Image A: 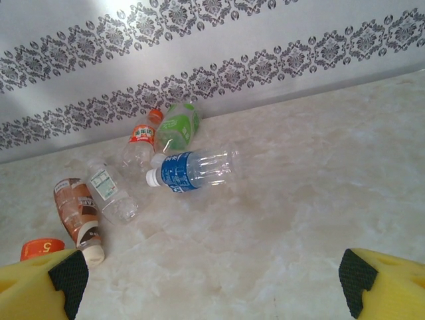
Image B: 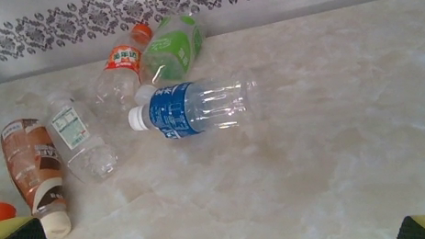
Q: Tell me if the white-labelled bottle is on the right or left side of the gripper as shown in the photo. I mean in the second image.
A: left
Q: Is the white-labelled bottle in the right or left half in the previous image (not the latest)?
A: left
